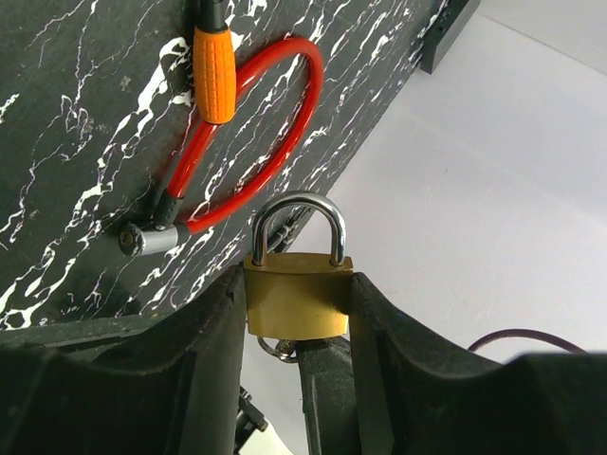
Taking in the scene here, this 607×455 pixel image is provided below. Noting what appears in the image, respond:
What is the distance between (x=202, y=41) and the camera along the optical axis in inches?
9.34

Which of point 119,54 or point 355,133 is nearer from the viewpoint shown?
point 119,54

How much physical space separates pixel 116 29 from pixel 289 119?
0.243 m

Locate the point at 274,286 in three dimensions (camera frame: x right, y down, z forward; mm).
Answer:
(-10, 20, 138)

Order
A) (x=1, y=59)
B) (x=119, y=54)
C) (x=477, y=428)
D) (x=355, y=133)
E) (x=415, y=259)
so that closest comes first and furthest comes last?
1. (x=477, y=428)
2. (x=1, y=59)
3. (x=119, y=54)
4. (x=355, y=133)
5. (x=415, y=259)

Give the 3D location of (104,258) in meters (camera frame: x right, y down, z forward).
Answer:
(-0.149, 0.023, 0.305)

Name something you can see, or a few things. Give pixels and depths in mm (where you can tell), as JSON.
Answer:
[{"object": "small brass padlock", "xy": [298, 297], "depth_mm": 139}, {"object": "thin black rod", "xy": [211, 14]}, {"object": "small silver ring", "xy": [273, 352]}]

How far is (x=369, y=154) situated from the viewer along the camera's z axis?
78.5cm

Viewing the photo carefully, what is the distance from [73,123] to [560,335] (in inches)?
29.89

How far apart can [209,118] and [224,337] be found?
0.204 metres

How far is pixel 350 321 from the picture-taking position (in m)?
0.133

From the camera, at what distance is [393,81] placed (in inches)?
26.87

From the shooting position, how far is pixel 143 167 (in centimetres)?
28.0

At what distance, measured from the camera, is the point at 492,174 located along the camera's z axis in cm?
73.9

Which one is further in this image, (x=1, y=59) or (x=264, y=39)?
(x=264, y=39)

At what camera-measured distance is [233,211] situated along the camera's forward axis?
0.422 m

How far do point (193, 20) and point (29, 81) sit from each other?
0.326ft

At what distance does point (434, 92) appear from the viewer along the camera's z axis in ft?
2.565
